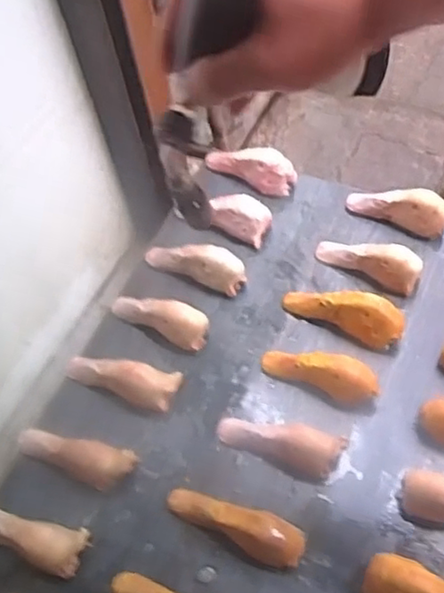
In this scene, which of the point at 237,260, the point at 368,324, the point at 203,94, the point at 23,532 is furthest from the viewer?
the point at 237,260

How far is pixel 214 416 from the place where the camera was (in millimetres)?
687

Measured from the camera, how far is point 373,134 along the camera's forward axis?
1.11 m

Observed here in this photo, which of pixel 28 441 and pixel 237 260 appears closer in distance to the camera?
pixel 28 441

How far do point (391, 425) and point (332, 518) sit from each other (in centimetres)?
12.4

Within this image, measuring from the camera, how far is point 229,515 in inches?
23.44

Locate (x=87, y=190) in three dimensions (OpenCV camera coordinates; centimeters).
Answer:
(-15.9, -12.1, 80.7)

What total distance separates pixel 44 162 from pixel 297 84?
1.490 feet

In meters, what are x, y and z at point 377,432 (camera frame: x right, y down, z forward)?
(0.169, 0.147, 0.649)

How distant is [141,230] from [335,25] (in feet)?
2.06

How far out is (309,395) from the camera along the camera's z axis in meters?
0.69

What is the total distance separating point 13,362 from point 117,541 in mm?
274

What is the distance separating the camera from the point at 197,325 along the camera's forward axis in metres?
0.72

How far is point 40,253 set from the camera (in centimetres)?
77.7

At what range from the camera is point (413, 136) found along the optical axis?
1.11 metres

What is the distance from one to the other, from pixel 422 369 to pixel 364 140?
54.4cm

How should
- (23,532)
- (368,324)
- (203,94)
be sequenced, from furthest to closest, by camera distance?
(368,324)
(23,532)
(203,94)

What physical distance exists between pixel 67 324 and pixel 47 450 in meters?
0.22

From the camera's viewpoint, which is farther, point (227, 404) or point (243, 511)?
point (227, 404)

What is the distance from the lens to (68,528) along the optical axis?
2.052ft

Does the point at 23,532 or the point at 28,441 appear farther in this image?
the point at 28,441

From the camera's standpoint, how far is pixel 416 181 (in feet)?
3.49

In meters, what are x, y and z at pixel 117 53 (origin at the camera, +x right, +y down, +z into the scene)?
(-0.114, -0.267, 0.784)
